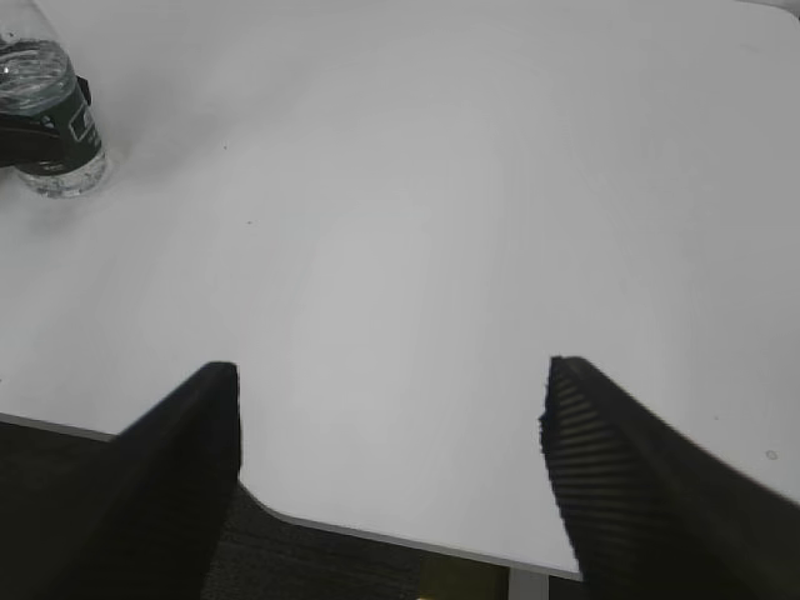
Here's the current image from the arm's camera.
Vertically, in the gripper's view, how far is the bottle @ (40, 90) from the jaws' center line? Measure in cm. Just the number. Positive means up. 2.0
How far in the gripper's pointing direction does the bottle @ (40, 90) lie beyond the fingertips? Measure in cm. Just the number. 30.0
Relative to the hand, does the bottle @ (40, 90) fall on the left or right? left
